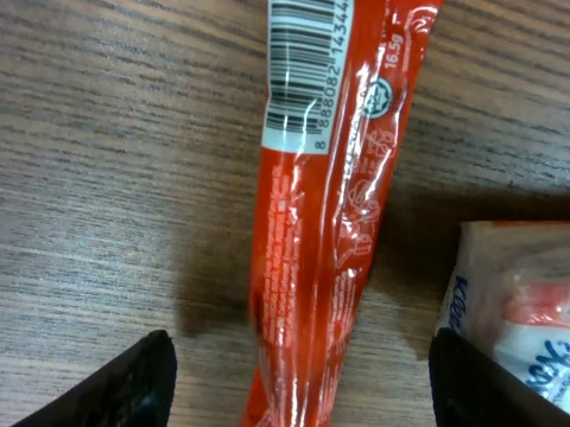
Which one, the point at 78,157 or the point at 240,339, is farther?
the point at 240,339

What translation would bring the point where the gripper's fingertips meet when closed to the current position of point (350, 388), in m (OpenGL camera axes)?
(0.016, -0.020, -0.022)

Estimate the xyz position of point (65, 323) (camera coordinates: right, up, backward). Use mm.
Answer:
(-58, -29, -106)

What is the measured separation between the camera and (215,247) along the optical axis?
9.8 cm

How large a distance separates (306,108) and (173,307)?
6.4 cm

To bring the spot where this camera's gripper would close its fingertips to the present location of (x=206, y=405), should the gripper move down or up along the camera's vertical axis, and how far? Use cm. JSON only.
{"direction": "down", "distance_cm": 2.5}

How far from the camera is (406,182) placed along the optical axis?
0.299ft

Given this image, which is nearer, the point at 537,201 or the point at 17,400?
the point at 537,201

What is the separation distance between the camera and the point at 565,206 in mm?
95

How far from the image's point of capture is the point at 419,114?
0.280 feet

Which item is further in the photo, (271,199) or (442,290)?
(442,290)

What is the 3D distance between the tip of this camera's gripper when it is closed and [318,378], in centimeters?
0.8

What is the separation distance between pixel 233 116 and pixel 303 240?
31 millimetres

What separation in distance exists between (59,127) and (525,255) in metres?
0.105

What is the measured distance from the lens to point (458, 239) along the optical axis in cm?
9.8

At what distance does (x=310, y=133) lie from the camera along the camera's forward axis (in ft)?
0.246

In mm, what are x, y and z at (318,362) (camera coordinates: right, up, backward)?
(8, -35, -90)

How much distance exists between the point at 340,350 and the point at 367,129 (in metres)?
0.053

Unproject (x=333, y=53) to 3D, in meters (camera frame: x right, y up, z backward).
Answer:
(0.009, 0.030, -0.071)

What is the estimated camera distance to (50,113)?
84 mm

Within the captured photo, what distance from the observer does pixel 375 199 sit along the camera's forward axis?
0.272ft

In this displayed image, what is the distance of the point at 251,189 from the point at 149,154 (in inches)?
0.95

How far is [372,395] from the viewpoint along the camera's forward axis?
11.9 cm

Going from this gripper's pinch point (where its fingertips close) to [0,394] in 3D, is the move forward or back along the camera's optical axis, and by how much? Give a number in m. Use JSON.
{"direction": "forward", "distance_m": 0.020}
